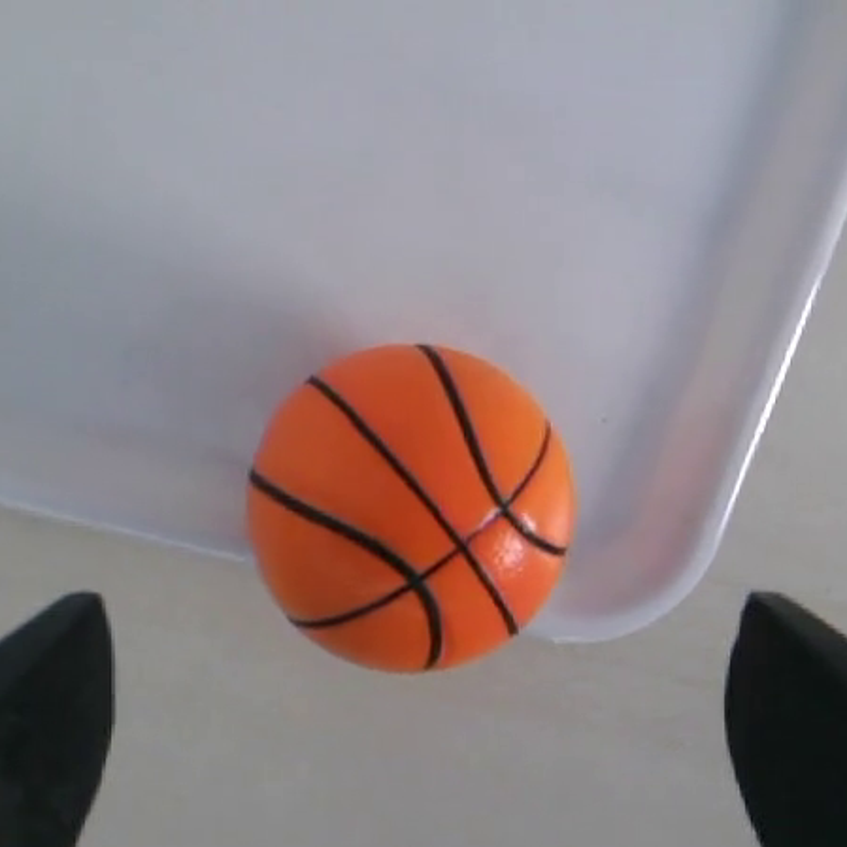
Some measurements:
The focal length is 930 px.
In a straight line, is the white tray at (x=117, y=217) more than 200 millimeters from where the gripper's fingertips are? (Y/N)
N
To place the white tray at (x=117, y=217) at the orange ball, would a person move it down or up in the picture?
down
Which horizontal direction in the frame leads the orange ball to the white tray at (x=117, y=217)?
left
